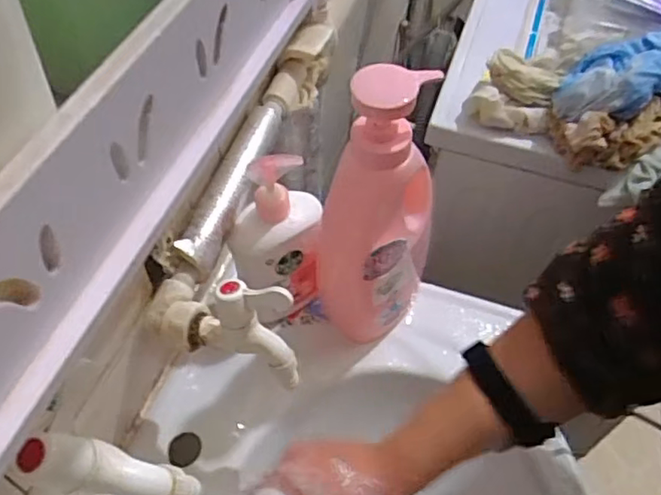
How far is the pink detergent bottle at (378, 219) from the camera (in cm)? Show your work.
Edge pixels: (402, 66), (357, 342)
Physical size: about 24.3 cm
Size in the image = sqrt((402 - 357)^2 + (342 - 66)^2) = 280 px
Focal length: about 600 px
Depth = focal length * physical size / size in the image = 600 * 24.3 / 280 = 52.1 cm
